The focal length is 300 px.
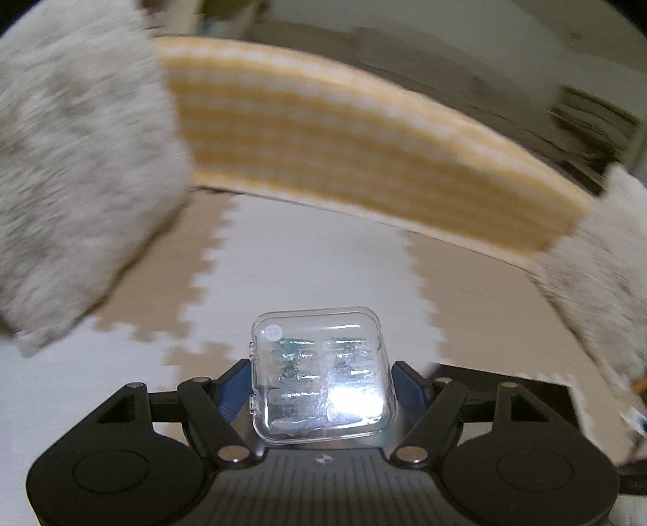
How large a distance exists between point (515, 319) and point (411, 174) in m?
0.286

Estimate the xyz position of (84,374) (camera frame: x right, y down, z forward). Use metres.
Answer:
(-0.211, 0.071, 0.199)

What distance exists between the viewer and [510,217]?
1.546 feet

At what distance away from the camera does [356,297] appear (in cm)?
35.8

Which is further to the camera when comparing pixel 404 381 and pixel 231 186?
pixel 231 186

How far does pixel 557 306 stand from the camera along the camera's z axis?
478mm

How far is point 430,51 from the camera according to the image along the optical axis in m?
1.229

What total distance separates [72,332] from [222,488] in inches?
11.12

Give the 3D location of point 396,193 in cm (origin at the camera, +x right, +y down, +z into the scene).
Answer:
(12.1, -16.5, 46.1)

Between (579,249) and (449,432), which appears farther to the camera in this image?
(579,249)

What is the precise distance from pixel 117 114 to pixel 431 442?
34.3 cm

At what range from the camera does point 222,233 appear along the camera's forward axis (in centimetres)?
38.0

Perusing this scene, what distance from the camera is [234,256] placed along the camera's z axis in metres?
0.356

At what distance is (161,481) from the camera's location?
4.6 centimetres

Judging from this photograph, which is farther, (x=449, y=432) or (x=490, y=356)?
(x=490, y=356)

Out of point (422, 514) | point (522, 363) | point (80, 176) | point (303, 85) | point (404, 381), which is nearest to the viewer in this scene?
point (422, 514)

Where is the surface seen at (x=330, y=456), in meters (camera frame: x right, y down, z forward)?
(0.002, 0.036, 0.061)

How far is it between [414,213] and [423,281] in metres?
0.144

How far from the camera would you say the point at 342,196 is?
48.1cm

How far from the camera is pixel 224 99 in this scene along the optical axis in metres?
0.334

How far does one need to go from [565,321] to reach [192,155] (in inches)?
29.49

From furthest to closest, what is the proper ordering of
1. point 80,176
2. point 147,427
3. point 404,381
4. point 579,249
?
1. point 579,249
2. point 80,176
3. point 404,381
4. point 147,427

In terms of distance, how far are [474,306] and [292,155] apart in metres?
0.353
